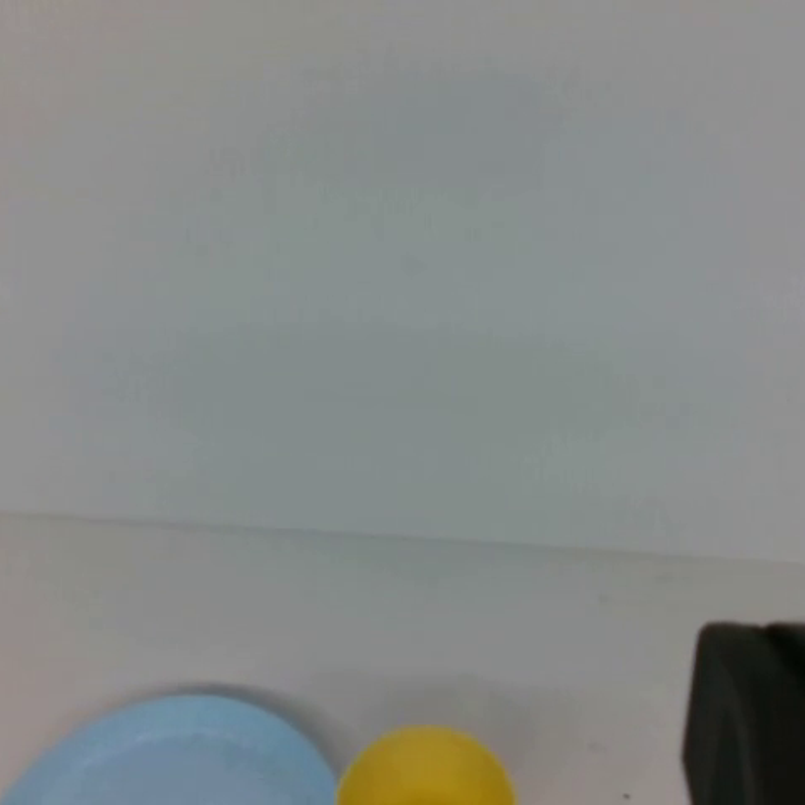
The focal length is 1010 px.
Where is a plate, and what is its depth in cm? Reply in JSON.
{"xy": [178, 757], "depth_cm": 52.2}
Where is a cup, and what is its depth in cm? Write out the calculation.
Location: (423, 767)
Edge pixels: (351, 765), (500, 765)
Apparent size = 500 - 351 = 149 px
Physical size ≈ 6.6 cm
Depth = focal length * physical size / apparent size = 1010 * 6.6 / 149 = 44.7 cm
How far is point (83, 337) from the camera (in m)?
0.56
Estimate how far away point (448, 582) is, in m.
0.59
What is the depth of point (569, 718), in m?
0.52
